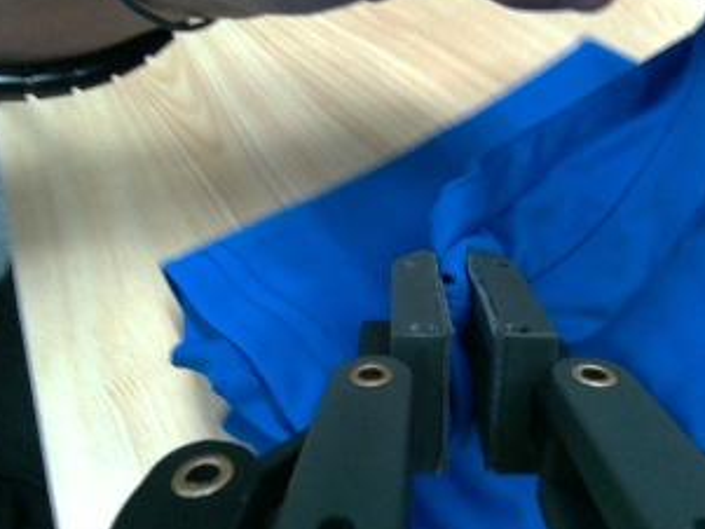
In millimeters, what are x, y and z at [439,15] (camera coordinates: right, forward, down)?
(50, 289, -144)

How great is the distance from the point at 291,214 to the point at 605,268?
0.128 m

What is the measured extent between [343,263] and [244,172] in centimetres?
8.1

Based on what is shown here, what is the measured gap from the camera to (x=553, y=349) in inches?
2.79

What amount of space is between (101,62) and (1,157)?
13.4 centimetres

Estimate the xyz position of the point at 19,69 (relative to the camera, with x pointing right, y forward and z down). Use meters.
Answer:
(-0.113, 0.186, -0.067)

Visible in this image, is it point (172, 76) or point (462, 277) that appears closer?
point (462, 277)

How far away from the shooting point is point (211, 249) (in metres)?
0.195

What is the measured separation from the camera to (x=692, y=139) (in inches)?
4.49

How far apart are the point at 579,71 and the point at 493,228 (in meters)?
0.160

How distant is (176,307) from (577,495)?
0.531ft

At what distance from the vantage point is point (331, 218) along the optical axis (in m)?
0.197

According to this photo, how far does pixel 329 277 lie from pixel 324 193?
0.152ft

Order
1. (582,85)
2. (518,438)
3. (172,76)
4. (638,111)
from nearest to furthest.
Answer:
(518,438) → (638,111) → (582,85) → (172,76)

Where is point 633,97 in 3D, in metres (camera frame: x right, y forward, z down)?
(0.077, 0.133, -0.046)

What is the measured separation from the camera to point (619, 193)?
10.8cm

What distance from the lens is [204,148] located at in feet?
0.823

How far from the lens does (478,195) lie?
0.378ft

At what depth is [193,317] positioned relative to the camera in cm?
17.3

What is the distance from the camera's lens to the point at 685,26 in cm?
23.7

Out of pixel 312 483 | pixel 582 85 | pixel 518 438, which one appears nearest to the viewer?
pixel 312 483

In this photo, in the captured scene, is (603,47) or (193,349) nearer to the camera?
(193,349)

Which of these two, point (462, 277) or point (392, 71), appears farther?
point (392, 71)
